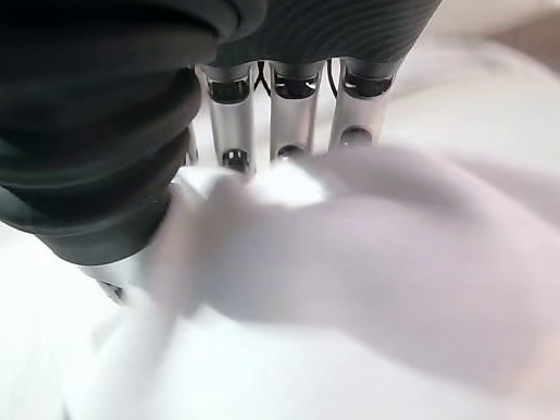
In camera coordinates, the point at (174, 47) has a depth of 2.2 in.
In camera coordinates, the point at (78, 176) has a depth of 2.6 in.
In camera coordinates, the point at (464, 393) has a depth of 4.5 in.
